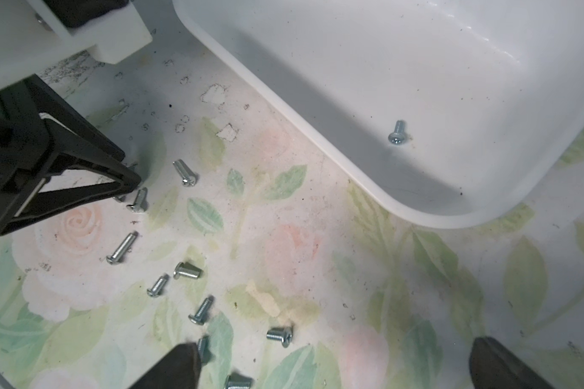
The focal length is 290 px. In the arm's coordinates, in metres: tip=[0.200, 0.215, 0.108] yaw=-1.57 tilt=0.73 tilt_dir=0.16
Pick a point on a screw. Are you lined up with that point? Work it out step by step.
Screw: pixel (115, 258)
Spot straight below the gripper: (346, 308)
Gap right in the image ≈ -0.173 m
Gap up in the image ≈ 0.030 m
Image right, in the arm's axes = (cos(yaw), sin(yaw)) = (cos(-1.57), sin(-1.57)) = (0.001, -1.000)
Image up, in the arm's axes = (-sin(yaw), cos(yaw)) = (1.000, 0.001)
Move = gap right × image right + gap up × image up = -0.173 × (0.001, -1.000) + 0.030 × (1.000, 0.001) = (0.030, 0.173) m
Target = tip + move = (0.200, 0.215) + (0.030, 0.173) = (0.230, 0.388) m
Distance to move = √(0.030² + 0.173²) = 0.176 m
Lined up (within 0.02 m)? 0.176 ≥ 0.02, so no
